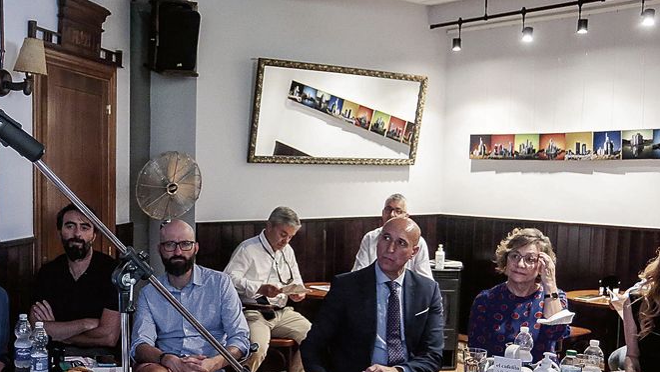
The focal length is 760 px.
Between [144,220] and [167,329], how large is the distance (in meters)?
2.62

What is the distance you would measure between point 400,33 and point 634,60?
206 centimetres

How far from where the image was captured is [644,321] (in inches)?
135

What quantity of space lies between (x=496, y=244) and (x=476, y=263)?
0.30 meters

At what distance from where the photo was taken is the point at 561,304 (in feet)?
13.2

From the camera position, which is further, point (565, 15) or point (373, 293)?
point (565, 15)

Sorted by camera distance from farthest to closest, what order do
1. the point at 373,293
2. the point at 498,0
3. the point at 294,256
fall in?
the point at 498,0
the point at 294,256
the point at 373,293

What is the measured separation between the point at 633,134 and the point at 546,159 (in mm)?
776

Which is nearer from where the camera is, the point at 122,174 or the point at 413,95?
the point at 122,174

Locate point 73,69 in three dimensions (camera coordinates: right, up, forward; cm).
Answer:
(-171, 78, 497)

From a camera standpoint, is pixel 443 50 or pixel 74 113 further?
pixel 443 50

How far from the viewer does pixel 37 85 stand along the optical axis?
4540mm

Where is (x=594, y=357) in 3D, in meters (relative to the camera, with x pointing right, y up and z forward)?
(1.07, -0.71, 3.25)

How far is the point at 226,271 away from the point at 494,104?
3.40 meters

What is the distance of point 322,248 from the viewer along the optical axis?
7.03m

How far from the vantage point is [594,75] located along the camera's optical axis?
7083mm

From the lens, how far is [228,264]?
583 centimetres

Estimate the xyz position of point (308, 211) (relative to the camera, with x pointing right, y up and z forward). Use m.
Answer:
(-0.21, -0.23, 6.99)

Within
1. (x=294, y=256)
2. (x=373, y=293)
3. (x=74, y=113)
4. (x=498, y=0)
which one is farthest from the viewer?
(x=498, y=0)

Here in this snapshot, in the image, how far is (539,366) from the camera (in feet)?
9.63

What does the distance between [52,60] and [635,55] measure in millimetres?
4790

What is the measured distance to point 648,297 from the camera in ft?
11.4

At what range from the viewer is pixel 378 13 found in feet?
24.6
